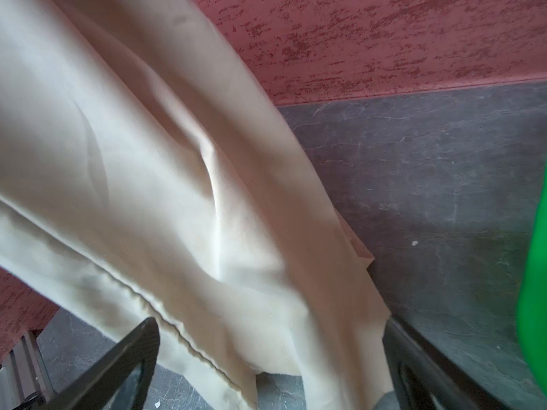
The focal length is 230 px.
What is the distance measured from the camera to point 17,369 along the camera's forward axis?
1.568 ft

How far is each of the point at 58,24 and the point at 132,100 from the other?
0.113ft

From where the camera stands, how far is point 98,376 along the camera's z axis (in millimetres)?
65

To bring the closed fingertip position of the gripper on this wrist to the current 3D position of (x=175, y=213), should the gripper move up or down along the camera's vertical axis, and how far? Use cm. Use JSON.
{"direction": "up", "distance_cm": 4.4}

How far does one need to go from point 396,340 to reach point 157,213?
0.13 meters

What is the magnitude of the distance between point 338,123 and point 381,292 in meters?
0.32

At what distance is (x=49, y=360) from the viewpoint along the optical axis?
17.95 inches

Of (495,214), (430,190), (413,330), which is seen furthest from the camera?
(430,190)

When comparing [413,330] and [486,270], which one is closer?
[413,330]

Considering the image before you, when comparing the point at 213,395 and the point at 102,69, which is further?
the point at 213,395

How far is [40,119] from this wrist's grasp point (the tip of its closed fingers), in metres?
0.13

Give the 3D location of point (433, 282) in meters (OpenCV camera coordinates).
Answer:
(0.179, 0.081, 0.265)

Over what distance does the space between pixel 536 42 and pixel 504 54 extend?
1.27 inches

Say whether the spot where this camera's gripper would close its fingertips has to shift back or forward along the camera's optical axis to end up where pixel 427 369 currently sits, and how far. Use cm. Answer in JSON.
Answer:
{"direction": "back", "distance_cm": 2.4}

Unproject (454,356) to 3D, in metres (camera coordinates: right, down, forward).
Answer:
(0.172, 0.134, 0.227)

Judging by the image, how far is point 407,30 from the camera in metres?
0.38

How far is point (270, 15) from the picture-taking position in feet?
1.50

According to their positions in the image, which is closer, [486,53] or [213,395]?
[213,395]

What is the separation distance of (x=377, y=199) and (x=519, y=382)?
214 mm

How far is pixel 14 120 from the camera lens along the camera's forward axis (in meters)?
0.10

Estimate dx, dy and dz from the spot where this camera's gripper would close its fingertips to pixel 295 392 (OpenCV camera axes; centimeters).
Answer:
(2.8, 14.8, 16.8)

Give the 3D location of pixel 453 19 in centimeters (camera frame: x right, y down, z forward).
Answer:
(26.8, -26.0, 34.6)

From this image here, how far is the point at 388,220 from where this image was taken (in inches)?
12.75

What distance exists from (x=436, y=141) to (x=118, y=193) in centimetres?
41.6

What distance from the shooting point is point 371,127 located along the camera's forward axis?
1.405ft

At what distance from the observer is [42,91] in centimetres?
9.7

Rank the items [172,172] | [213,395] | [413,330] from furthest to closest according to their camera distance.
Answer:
[213,395] > [172,172] > [413,330]
